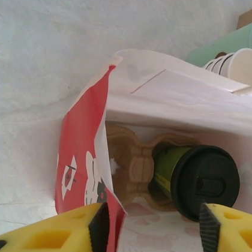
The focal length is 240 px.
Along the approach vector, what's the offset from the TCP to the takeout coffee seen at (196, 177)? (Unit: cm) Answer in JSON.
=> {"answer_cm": 13.1}
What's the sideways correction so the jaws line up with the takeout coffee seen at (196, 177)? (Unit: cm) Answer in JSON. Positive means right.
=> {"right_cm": 4.4}
